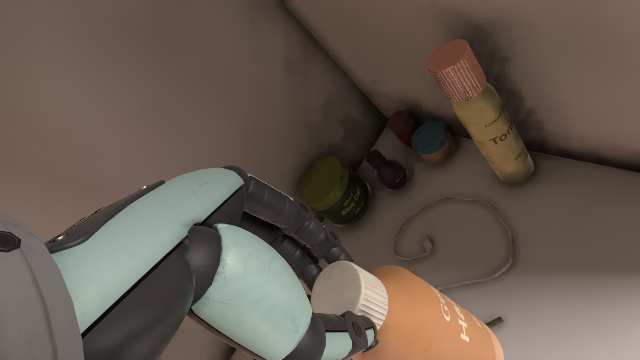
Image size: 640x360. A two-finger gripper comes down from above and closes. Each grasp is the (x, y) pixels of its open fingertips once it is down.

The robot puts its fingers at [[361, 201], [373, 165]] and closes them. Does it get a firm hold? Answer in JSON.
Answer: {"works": false, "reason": "slips"}

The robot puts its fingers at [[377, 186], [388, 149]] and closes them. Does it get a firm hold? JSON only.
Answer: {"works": true}

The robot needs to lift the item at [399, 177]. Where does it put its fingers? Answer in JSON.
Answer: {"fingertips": [[373, 180], [396, 156]]}

